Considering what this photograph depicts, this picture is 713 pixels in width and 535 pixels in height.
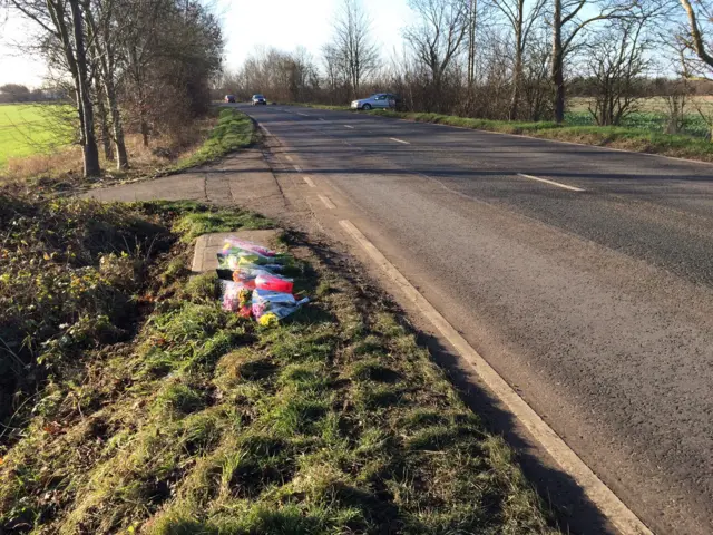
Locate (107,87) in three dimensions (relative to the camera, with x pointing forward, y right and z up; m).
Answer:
(16.19, -8.01, 5.79)

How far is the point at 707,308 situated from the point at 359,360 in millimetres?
2965

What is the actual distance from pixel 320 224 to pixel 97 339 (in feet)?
11.9

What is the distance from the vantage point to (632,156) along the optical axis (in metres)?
12.4

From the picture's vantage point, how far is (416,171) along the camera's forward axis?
442 inches

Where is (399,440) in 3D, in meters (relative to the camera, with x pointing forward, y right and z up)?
(2.64, 0.22, -0.91)

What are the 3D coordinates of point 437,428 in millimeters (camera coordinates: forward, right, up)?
(2695, 433, -862)

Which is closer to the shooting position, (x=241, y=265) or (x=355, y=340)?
(x=355, y=340)

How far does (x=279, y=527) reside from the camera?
2105mm

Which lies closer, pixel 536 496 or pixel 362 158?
pixel 536 496

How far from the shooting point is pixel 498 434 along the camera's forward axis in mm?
2791

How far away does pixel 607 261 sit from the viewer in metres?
5.26

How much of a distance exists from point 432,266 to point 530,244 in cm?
135

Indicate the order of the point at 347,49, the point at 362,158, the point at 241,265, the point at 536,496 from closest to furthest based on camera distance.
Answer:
the point at 536,496
the point at 241,265
the point at 362,158
the point at 347,49

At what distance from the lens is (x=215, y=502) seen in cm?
230

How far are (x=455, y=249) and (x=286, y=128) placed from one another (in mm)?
21615

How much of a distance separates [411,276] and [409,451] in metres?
2.75

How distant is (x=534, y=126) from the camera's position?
19.1 m

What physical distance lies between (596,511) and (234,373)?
2.18m

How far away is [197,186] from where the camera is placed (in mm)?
10328

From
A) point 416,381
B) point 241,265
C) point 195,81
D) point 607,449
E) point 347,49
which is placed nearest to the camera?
point 607,449

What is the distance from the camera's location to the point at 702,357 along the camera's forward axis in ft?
11.3

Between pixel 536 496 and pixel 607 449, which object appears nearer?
pixel 536 496
